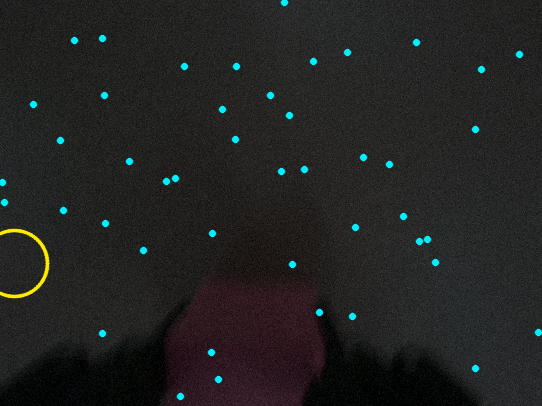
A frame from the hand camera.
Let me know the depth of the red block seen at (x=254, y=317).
5.0 in

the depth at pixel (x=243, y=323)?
4.8 in

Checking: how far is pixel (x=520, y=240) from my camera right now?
6.2 in

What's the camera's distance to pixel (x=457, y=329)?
6.6 in

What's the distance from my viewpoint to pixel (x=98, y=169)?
6.9 in

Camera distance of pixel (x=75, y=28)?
6.5 in

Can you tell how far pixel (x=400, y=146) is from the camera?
6.2 in

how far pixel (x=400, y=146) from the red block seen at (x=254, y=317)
4.1 in

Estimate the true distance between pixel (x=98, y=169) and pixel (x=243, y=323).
4.6 in

